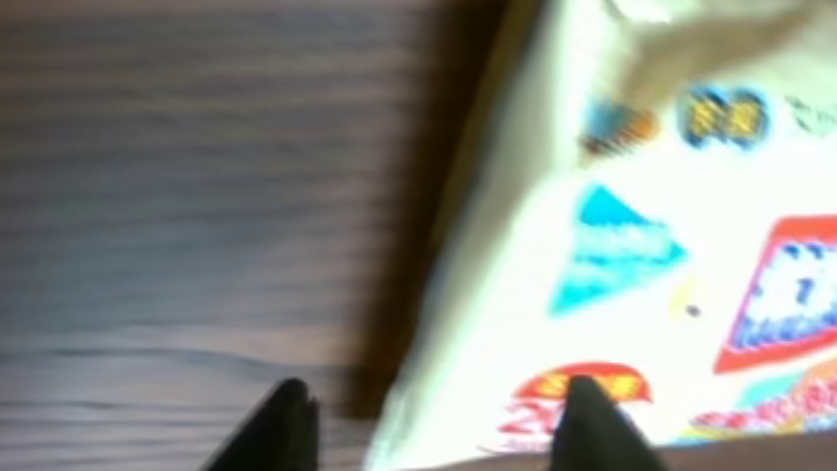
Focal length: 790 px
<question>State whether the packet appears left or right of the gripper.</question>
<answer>Right for the packet.</answer>
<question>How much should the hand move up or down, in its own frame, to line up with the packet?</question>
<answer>0.4 cm up in the wrist view.</answer>
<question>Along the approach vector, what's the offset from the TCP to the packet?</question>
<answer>6.6 cm in the pointing direction.</answer>
